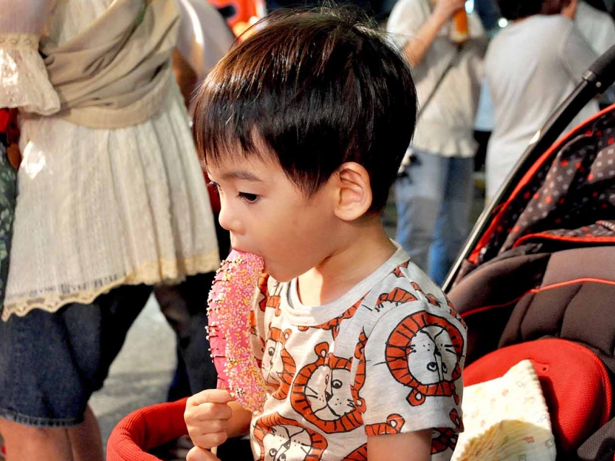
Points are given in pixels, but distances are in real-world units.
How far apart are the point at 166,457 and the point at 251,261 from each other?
1.00 meters

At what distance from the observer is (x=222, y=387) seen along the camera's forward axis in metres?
1.05

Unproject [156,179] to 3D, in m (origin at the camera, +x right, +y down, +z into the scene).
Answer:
(-0.28, -0.10, 1.45)

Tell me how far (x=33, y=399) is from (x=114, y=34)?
0.68m

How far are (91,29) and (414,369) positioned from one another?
865 millimetres

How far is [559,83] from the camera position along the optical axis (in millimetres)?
2350

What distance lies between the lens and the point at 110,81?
4.62 ft

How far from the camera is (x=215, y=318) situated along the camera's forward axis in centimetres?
106

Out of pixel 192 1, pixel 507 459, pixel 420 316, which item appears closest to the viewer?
pixel 420 316

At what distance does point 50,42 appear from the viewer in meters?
1.37

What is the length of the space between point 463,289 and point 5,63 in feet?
2.84

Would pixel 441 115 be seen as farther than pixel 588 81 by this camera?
Yes

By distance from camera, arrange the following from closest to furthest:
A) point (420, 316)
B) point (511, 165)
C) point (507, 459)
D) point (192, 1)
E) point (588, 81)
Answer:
point (420, 316)
point (507, 459)
point (588, 81)
point (192, 1)
point (511, 165)

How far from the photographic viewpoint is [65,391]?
56.1 inches

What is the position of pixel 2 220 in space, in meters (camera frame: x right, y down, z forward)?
(-0.54, -0.02, 1.35)

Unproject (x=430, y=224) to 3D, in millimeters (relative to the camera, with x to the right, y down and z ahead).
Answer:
(437, -22, 2741)

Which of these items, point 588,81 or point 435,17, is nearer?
point 588,81

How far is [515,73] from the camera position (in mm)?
2388

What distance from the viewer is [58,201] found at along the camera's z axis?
1372 mm

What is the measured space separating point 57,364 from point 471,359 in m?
0.75

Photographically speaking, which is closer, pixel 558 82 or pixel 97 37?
pixel 97 37

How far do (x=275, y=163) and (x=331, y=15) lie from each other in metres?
0.23

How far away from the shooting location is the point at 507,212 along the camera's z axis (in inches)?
55.9
